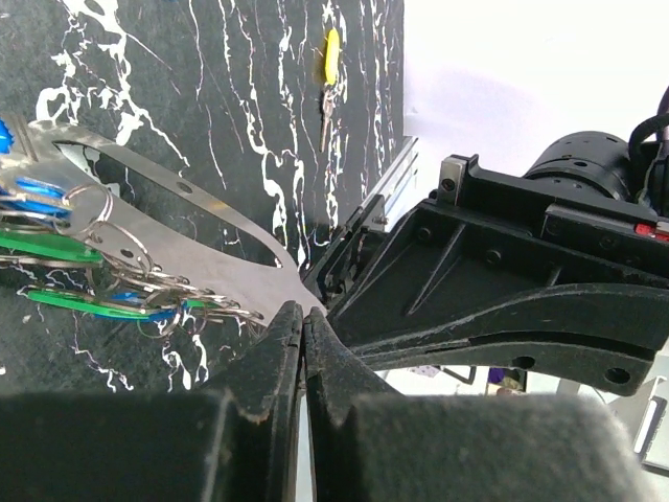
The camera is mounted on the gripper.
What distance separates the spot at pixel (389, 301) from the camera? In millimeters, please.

about 172 millimeters

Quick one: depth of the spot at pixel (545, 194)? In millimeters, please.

about 181 millimeters

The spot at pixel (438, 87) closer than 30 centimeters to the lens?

no

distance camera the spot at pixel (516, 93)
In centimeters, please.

about 64.3 centimeters

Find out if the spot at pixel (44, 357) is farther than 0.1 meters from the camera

yes

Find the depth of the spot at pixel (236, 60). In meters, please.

about 0.276 meters

